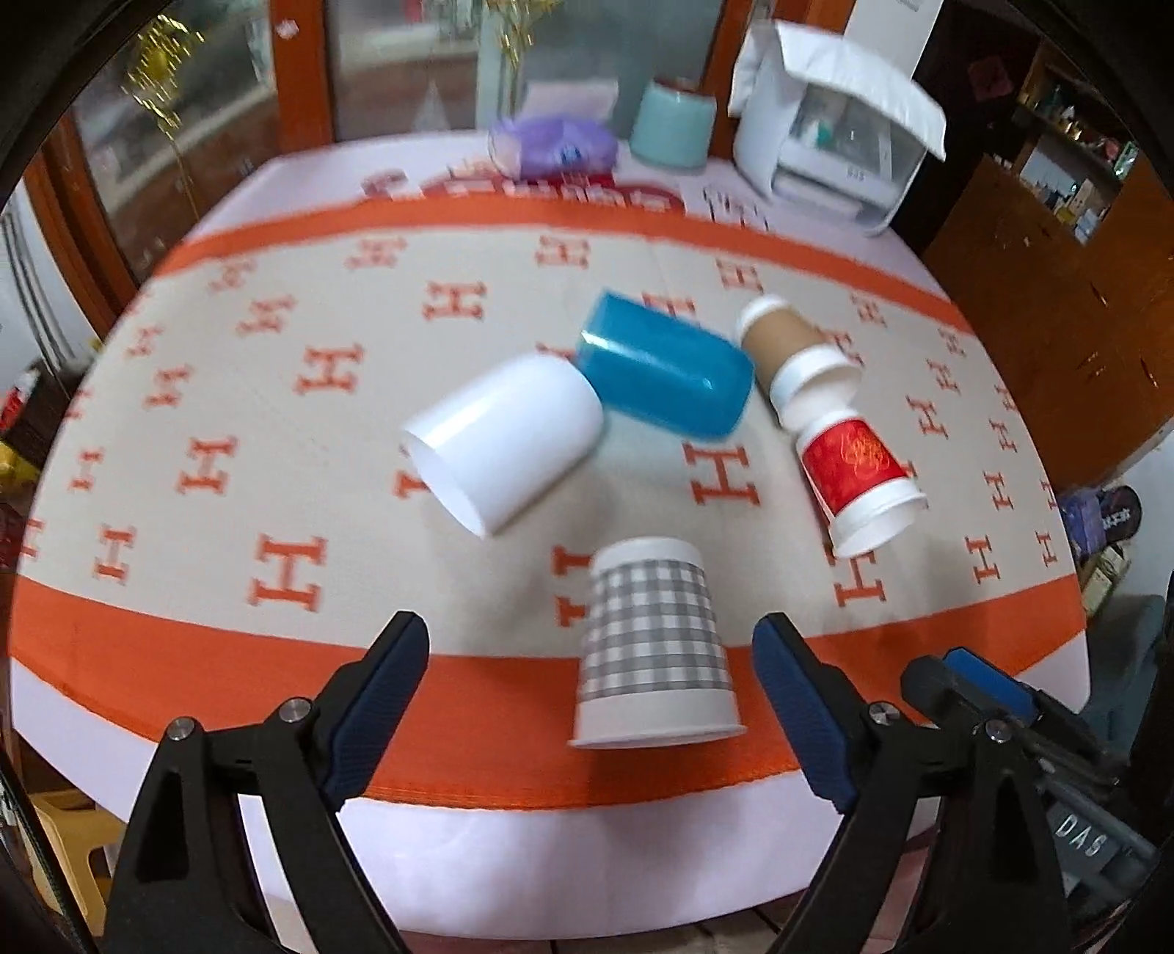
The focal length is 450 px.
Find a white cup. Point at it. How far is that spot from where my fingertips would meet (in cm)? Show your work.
Where the fingertips would meet: at (584, 615), depth ≈ 13.1 cm
White cup: at (486, 448), depth ≈ 19.9 cm
Forward = object depth − fingertip depth = 19.9 − 13.1 = 6.8 cm
Right of the fingertips ≈ -4.4 cm
Down from the fingertips ≈ -5.7 cm
Distance = √(forward² + right² + down²) = √(6.8² + (-4.4)² + (-5.7)²) = 9.9 cm
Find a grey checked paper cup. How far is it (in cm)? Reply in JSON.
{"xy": [654, 677], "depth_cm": 15.3}
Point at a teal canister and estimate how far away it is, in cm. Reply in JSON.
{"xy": [674, 120], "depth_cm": 43.2}
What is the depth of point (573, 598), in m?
0.227
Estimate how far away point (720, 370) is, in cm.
24.5
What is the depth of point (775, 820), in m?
0.182
